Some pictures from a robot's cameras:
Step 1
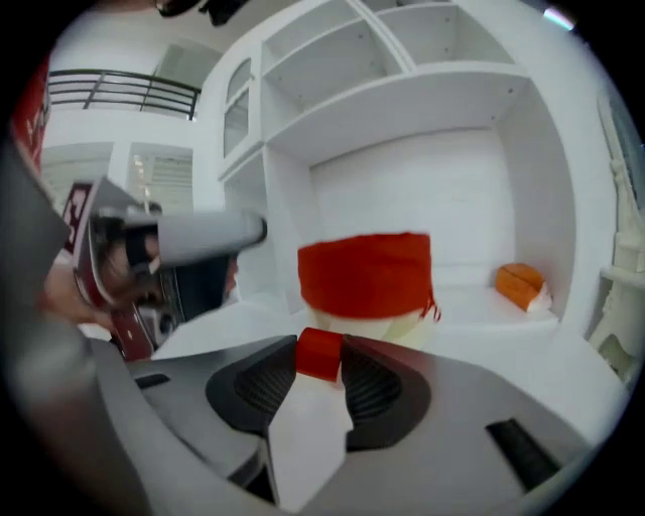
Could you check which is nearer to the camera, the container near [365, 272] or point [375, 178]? container near [365, 272]
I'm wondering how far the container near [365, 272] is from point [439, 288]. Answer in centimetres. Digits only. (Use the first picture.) 43
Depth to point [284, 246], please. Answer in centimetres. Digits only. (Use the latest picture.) 41
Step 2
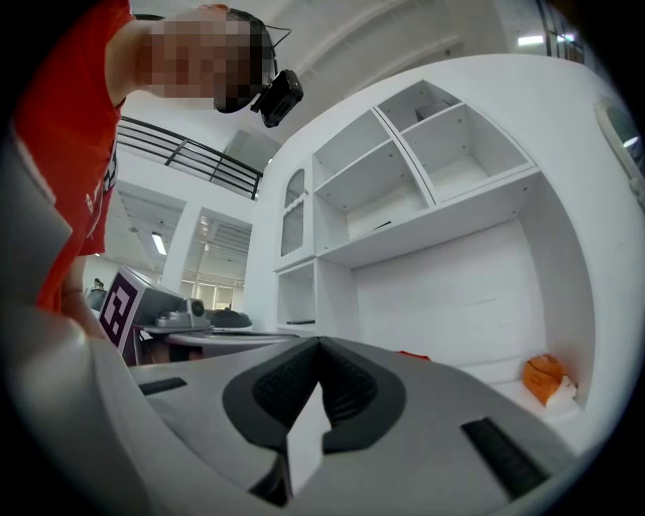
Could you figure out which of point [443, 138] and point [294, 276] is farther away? point [294, 276]
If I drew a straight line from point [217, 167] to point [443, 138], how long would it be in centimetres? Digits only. 306
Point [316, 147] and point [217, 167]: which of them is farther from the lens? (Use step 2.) point [217, 167]
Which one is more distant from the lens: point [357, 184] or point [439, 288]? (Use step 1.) point [357, 184]
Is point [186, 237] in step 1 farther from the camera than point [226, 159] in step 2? no
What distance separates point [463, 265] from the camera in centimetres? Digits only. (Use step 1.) 36
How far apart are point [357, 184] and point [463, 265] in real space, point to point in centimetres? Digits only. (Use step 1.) 43
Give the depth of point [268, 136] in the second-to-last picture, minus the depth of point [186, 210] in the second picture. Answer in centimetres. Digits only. -113
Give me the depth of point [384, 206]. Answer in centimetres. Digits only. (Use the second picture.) 64
